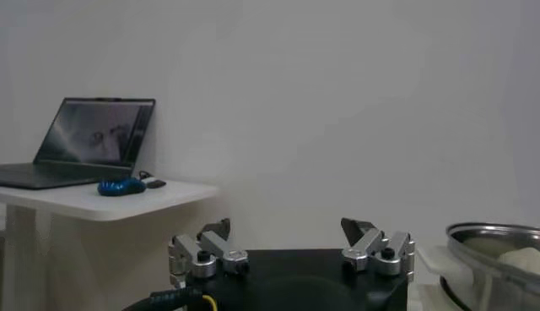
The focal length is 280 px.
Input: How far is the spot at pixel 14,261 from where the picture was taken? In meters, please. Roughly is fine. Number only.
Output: 0.61
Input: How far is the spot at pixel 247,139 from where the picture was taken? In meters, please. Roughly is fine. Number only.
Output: 0.67
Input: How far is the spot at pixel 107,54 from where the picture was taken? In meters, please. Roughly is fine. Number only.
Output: 0.76
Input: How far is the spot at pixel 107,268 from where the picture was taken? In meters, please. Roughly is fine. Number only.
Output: 0.74
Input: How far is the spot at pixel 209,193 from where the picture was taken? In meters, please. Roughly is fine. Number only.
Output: 0.61
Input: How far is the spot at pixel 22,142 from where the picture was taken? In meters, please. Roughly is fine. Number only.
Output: 0.83
